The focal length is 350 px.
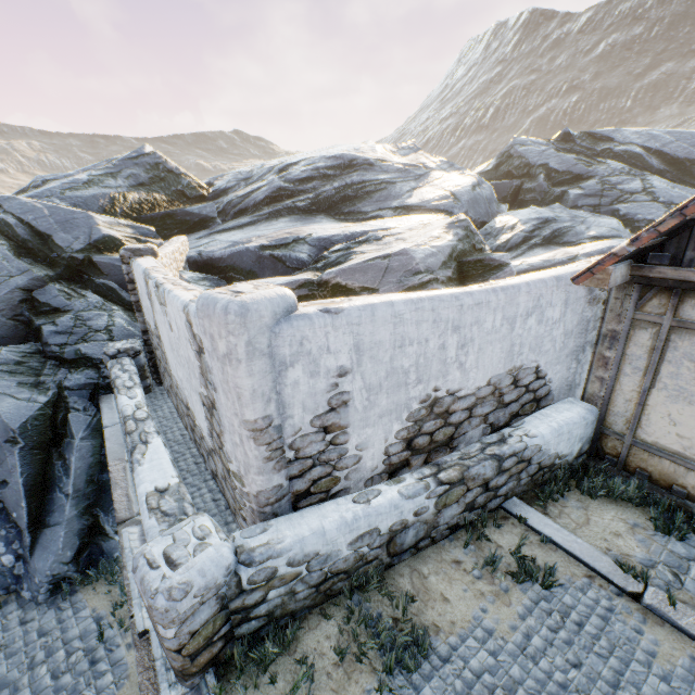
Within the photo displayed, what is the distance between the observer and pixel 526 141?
67.1 feet

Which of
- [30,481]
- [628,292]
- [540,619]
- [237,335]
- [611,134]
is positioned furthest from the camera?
[611,134]

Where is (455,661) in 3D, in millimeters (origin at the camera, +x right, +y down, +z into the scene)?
(993, 2889, 3193)

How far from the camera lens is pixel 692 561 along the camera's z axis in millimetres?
3965

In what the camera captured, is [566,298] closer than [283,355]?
No

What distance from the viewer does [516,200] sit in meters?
20.6

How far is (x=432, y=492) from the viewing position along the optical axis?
3.98 metres

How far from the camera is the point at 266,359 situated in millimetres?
3018

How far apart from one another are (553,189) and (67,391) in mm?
22123

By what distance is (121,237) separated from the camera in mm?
10305

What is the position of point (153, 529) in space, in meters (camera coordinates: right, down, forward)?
(-1.94, 1.82, 3.47)

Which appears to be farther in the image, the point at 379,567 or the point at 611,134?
the point at 611,134

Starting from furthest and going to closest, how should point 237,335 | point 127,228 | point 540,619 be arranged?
point 127,228, point 540,619, point 237,335

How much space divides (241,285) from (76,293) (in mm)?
8358

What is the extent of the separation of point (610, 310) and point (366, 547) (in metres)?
4.41

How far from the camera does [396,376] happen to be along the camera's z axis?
3.80 meters

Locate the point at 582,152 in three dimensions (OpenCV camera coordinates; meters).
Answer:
(13.27, -11.00, 19.61)

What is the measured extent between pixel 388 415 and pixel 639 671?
3.11 meters

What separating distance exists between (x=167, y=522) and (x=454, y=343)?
3.61 metres

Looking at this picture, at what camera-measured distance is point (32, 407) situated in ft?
24.3

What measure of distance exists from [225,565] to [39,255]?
10525mm

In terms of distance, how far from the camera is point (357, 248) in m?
9.65
